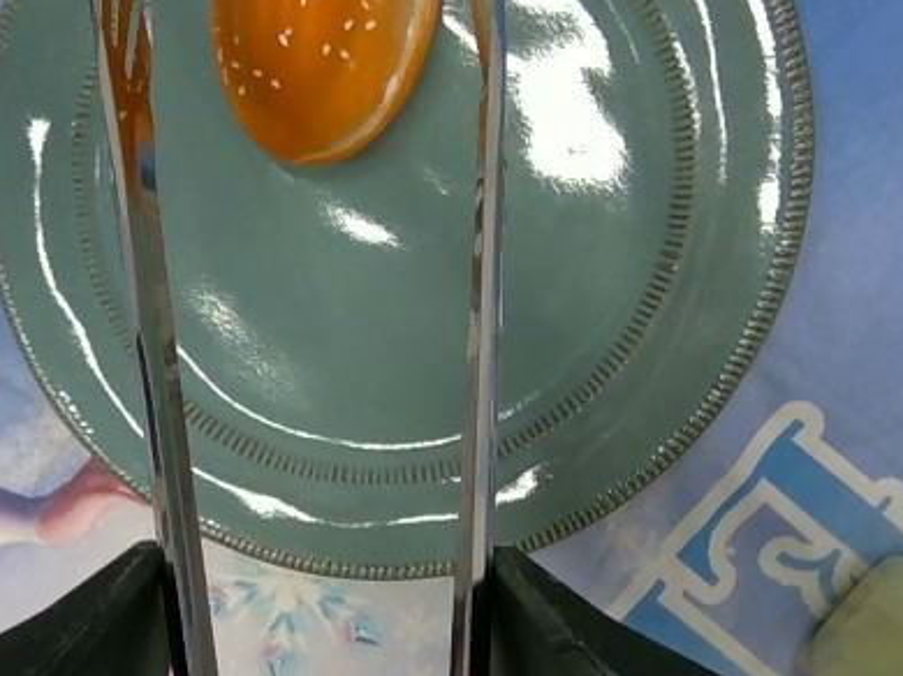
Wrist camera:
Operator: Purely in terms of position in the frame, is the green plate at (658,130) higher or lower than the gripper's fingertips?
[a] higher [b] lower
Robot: [a] higher
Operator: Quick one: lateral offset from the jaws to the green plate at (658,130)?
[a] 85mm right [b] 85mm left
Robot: [a] 85mm right
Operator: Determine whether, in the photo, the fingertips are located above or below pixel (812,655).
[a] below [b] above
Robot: [b] above
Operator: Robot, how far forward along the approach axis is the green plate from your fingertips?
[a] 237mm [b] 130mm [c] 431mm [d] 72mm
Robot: [b] 130mm
